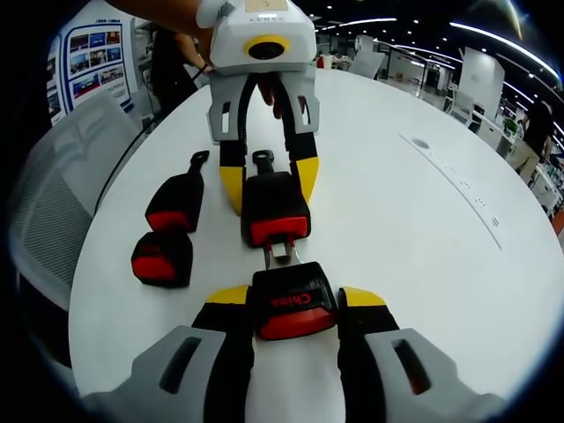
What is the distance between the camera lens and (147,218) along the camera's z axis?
142 mm

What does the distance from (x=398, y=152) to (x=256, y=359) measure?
0.332 metres

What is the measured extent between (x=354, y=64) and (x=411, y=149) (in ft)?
5.287

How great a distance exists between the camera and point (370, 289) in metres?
0.123

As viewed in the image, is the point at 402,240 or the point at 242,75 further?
the point at 402,240

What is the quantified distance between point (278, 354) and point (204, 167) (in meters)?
0.234

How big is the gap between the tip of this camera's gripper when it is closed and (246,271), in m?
0.040

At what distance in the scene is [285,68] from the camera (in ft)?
0.406

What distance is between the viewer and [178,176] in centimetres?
18.3

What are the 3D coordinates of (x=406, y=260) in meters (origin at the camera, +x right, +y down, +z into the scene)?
(0.105, 0.047, 0.136)

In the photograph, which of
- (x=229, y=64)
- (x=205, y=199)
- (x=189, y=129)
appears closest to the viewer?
(x=229, y=64)

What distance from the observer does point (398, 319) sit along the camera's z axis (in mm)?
102

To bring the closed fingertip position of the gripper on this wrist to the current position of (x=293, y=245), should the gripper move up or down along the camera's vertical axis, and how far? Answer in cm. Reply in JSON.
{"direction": "up", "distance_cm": 3.2}

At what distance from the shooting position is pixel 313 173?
171 millimetres

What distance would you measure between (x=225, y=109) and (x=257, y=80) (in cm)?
4.7

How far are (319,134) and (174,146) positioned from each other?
0.883ft

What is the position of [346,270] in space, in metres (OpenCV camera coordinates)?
(0.046, 0.050, 0.135)

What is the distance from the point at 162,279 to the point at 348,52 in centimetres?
680.9

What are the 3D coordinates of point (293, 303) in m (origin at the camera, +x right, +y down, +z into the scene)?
(0.003, 0.054, 0.095)

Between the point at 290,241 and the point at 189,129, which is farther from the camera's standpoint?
the point at 189,129

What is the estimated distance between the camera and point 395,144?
0.284 meters

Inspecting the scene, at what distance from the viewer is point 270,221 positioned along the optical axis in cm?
13.7

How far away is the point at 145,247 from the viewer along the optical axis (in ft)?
0.372

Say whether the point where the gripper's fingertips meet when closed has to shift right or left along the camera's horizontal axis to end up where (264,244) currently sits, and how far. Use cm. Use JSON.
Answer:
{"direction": "left", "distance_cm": 2.2}

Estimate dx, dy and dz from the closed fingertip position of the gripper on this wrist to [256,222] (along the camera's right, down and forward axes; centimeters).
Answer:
(-2.7, -5.1, 1.1)

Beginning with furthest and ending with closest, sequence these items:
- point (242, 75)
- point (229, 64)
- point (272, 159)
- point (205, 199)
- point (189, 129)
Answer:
point (189, 129)
point (272, 159)
point (205, 199)
point (242, 75)
point (229, 64)

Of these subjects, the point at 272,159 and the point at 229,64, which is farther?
the point at 272,159
